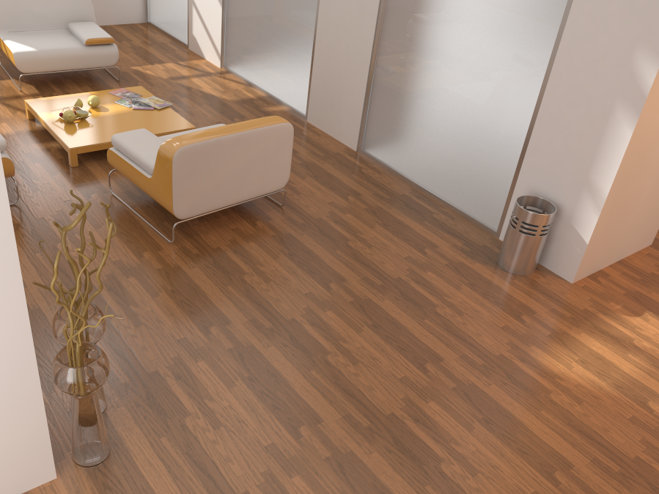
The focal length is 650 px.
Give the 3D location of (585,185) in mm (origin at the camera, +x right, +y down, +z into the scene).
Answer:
(1527, -365, 3916)

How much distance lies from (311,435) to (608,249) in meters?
2.50

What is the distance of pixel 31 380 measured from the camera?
2210 mm

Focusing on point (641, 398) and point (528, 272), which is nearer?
point (641, 398)

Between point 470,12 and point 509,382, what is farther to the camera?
point 470,12

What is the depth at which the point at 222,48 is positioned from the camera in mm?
6785

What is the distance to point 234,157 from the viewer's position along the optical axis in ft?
13.0

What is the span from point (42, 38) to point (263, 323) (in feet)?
13.3

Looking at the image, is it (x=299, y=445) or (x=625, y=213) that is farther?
(x=625, y=213)

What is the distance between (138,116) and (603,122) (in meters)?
3.42

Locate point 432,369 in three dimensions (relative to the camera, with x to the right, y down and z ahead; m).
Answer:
(0.53, 0.62, 3.32)

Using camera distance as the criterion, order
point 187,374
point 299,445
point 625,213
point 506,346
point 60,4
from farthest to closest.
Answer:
point 60,4, point 625,213, point 506,346, point 187,374, point 299,445

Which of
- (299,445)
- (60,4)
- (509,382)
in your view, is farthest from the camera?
(60,4)

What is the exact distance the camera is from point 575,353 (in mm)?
3563

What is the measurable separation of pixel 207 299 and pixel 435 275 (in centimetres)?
142

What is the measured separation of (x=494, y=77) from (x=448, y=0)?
63cm

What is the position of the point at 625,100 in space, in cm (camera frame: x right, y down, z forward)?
(162, -80, 360)

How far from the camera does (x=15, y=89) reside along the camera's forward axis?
5.76 metres

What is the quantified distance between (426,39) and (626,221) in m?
1.83

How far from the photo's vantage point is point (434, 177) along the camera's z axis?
4.89m

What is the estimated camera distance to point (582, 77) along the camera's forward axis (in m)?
3.76

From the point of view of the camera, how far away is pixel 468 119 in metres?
4.50

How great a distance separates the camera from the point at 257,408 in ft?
9.66
